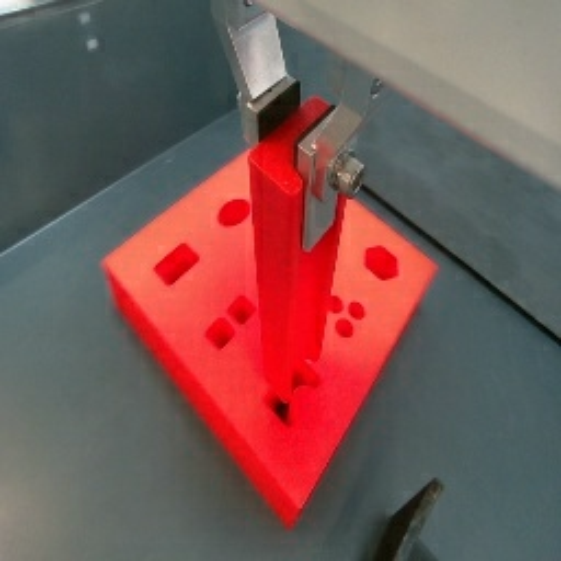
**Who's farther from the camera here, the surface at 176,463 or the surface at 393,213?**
the surface at 393,213

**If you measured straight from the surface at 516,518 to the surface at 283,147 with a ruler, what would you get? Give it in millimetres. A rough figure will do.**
305 mm

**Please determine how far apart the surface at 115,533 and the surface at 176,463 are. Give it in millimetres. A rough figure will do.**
53 mm

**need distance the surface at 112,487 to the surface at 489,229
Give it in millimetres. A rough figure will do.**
425 mm

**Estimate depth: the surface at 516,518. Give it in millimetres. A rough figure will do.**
277 mm

